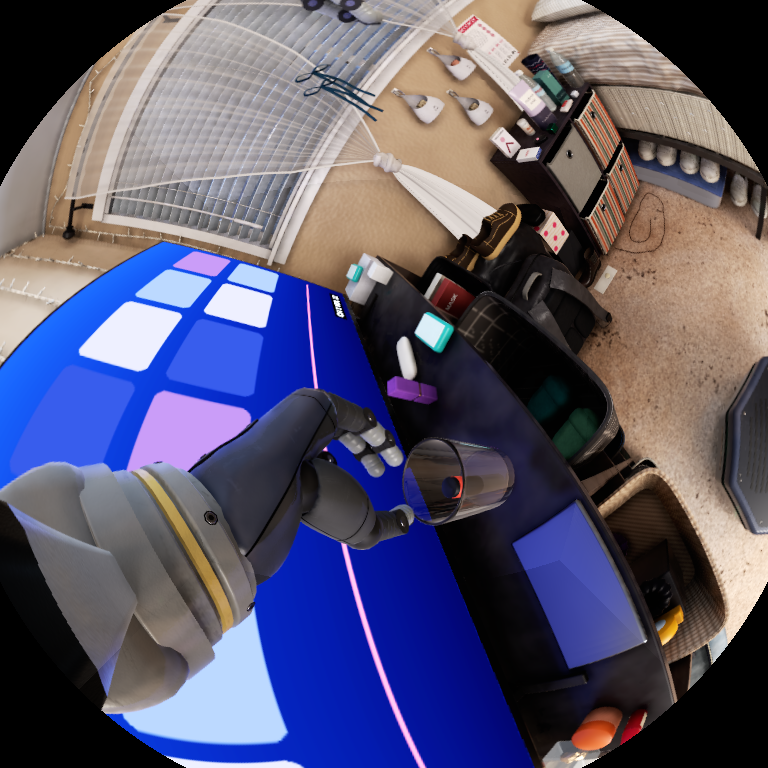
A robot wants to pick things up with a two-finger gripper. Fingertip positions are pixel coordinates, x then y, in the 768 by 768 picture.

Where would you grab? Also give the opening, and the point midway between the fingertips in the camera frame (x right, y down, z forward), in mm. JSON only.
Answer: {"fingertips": [[403, 403], [418, 379]], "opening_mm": 41, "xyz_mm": [36, 10, 350]}

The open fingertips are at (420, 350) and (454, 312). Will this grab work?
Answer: Yes

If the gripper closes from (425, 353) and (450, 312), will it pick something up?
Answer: Yes

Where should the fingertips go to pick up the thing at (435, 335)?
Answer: [[426, 351], [446, 314]]

